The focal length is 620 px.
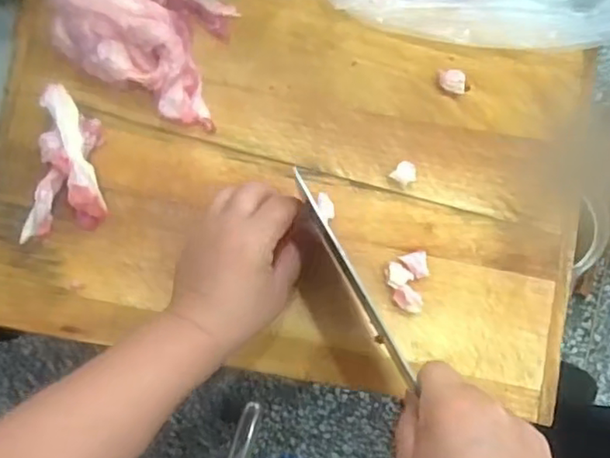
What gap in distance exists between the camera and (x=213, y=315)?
1.319 feet

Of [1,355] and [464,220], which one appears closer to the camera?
[464,220]

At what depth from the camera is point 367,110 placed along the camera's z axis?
51.8 cm

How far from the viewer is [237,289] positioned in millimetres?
411

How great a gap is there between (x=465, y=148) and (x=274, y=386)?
1.809 feet

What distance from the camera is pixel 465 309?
491 mm

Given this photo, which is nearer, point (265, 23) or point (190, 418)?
point (265, 23)

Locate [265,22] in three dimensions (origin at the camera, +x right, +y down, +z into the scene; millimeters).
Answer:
(-33, -170, 525)

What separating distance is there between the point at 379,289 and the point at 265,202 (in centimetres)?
12.5

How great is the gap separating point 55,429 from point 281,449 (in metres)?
0.669

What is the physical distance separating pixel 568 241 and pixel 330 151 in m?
0.206

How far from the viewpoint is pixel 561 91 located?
537mm

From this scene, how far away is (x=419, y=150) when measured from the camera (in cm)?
51.3

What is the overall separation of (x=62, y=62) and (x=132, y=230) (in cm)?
14.8

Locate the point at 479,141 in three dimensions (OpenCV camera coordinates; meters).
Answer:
(0.144, -0.071, 0.518)

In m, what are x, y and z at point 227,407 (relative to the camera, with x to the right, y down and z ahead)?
(-0.118, 0.275, 0.926)

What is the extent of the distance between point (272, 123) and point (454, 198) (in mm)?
161

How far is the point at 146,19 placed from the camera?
465 mm

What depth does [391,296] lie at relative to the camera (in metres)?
0.491

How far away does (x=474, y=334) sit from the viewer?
49.1 cm
